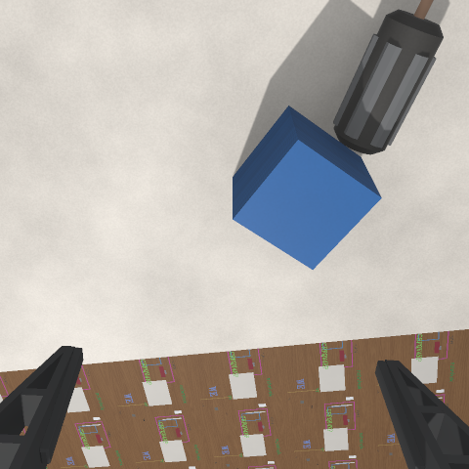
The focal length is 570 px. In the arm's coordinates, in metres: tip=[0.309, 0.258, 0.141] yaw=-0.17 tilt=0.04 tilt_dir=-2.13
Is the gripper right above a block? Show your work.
Block: pixel (302, 190)
Spot straight below the gripper: (230, 165)
Offset right in the picture ≈ 0.025 m
Offset up in the picture ≈ 0.008 m, ignoring height (the point only appears below the landing spot because of the viewpoint)
Picture right, in the arm's axes = (cos(yaw), sin(yaw)) = (cos(-0.17), sin(-0.17)) = (0.986, -0.169)
Picture up, in the arm's axes = (-sin(yaw), cos(yaw)) = (0.169, 0.986)
Move = offset right · picture right + offset up · picture up = 0.025 · (0.986, -0.169) + 0.008 · (0.169, 0.986) = (0.026, 0.004) m
New position = tip + move = (0.309, 0.258) + (0.026, 0.004) = (0.335, 0.262) m
Distance to move = √(0.026² + 0.004²) = 0.026 m
Lined up (within 0.02 m)? 0.026 ≥ 0.02, so no
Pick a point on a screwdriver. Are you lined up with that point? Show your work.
Screwdriver: pixel (388, 80)
Spot straight below the gripper: (230, 165)
Offset right in the picture ≈ 0.051 m
Offset up in the picture ≈ 0.043 m
Picture right, in the arm's axes = (cos(yaw), sin(yaw)) = (cos(-0.17), sin(-0.17)) = (0.986, -0.169)
Picture up, in the arm's axes = (-sin(yaw), cos(yaw)) = (0.169, 0.986)
Move = offset right · picture right + offset up · picture up = 0.051 · (0.986, -0.169) + 0.043 · (0.169, 0.986) = (0.058, 0.034) m
New position = tip + move = (0.309, 0.258) + (0.058, 0.034) = (0.367, 0.292) m
Distance to move = √(0.058² + 0.034²) = 0.067 m
Lined up (within 0.02 m)? 0.067 ≥ 0.02, so no
